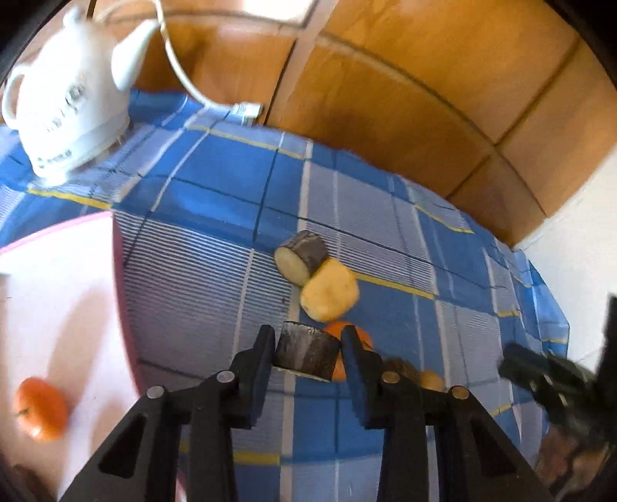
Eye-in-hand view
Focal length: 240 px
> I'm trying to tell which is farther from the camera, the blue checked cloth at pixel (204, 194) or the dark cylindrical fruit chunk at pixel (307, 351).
The blue checked cloth
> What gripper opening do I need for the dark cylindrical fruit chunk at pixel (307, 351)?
Approximately 2.9cm
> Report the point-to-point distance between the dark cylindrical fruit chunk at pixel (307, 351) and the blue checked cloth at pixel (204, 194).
Approximately 16.7cm
